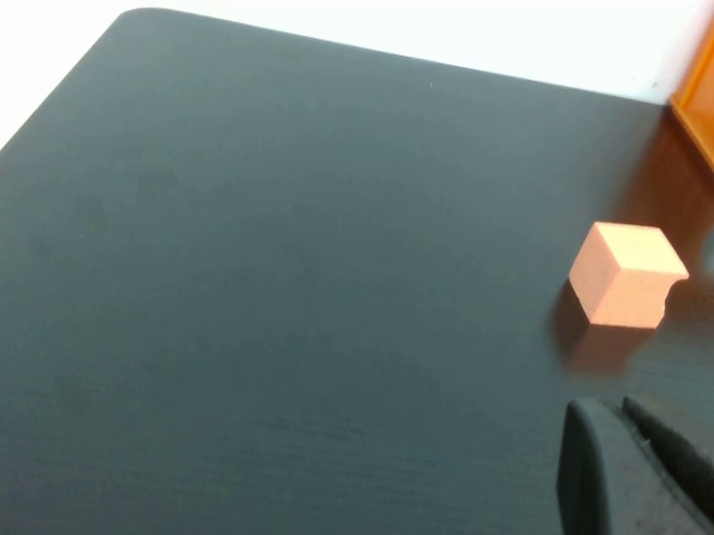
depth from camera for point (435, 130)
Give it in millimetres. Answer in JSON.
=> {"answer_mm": 471}
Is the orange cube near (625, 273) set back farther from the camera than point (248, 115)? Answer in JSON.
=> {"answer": false}
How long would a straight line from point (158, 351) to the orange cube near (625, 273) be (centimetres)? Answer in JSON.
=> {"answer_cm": 21.3}
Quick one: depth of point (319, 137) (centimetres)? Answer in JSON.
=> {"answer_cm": 43.6}
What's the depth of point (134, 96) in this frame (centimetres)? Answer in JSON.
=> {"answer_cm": 43.6}
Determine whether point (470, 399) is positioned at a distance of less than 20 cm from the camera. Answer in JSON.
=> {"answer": false}
